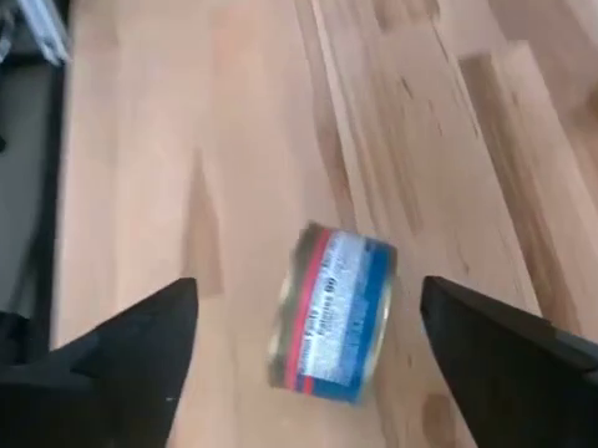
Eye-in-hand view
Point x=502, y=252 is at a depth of 23.8 cm.
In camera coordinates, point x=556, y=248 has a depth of 23.3 cm.
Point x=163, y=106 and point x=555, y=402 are 32.3 cm apart.
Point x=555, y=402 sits 6.4 cm from the camera.
